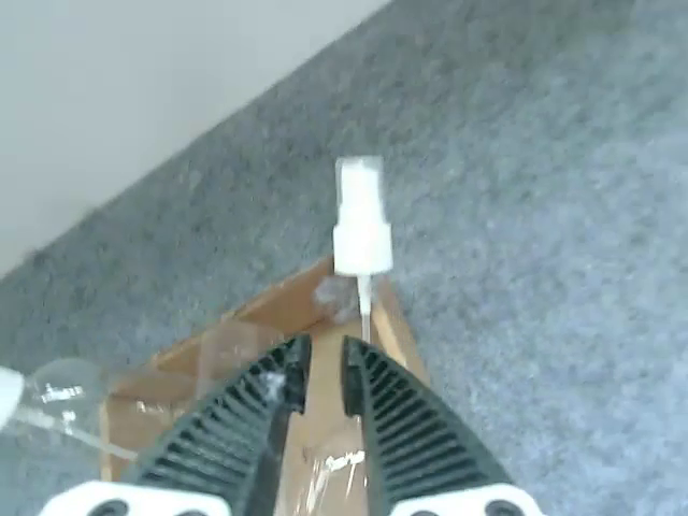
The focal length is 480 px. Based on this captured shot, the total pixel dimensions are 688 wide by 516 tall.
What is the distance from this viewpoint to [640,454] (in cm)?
17.2

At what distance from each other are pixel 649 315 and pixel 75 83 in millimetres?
313

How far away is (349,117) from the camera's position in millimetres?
285

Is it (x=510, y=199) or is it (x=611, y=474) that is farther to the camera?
(x=510, y=199)

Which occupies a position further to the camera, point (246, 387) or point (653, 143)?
point (653, 143)

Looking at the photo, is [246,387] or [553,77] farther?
[553,77]

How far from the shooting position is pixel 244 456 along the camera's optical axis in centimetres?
8.8

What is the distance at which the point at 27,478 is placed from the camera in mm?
307

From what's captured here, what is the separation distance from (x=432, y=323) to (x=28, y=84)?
0.26 m

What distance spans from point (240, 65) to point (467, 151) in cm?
15.6

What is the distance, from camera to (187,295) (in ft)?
0.97

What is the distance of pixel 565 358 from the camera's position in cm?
19.3

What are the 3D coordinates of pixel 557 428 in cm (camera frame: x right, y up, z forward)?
(7.7, -6.5, 18.6)

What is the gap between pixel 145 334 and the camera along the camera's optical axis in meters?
0.30

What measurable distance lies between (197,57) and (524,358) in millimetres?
247

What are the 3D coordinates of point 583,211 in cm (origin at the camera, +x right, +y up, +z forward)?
(9.7, 2.0, 20.9)

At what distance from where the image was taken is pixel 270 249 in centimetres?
27.9
